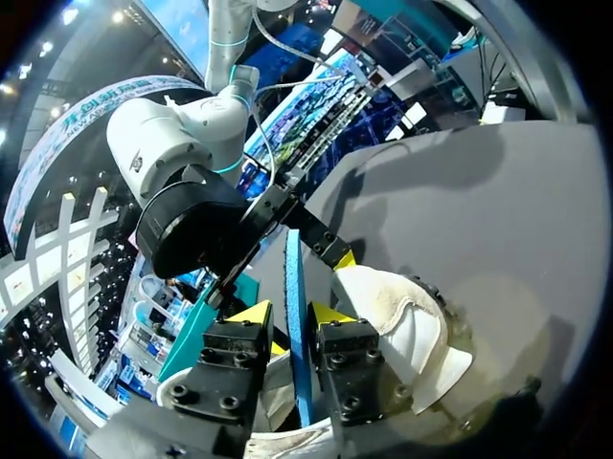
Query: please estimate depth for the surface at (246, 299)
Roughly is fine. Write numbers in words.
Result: Fifty-five centimetres
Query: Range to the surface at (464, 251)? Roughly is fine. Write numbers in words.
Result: Fifteen centimetres
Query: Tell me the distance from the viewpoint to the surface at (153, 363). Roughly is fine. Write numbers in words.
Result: Three hundred forty-seven centimetres
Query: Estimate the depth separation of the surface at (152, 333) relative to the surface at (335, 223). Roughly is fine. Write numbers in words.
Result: Three hundred thirty centimetres
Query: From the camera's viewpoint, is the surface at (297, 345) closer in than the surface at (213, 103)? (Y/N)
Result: Y
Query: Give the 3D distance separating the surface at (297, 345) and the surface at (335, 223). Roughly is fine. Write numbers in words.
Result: Forty centimetres
